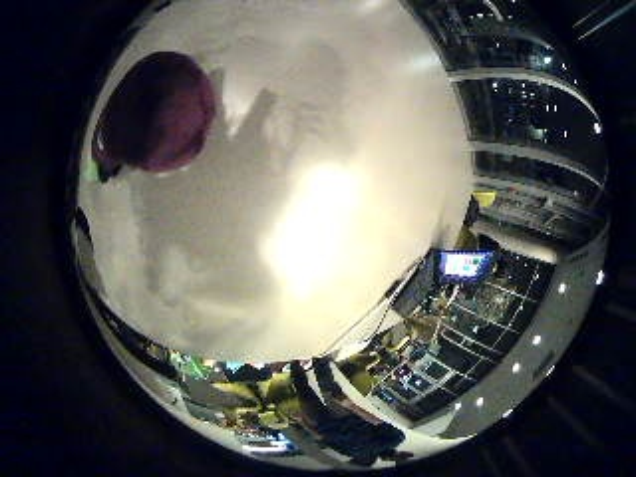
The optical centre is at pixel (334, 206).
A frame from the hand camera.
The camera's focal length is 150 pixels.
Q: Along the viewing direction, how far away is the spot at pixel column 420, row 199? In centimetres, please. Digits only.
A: 33.7
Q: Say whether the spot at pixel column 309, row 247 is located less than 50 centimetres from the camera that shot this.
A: yes
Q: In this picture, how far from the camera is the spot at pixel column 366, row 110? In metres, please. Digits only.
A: 0.193
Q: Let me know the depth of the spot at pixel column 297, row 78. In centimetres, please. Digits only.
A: 13.3
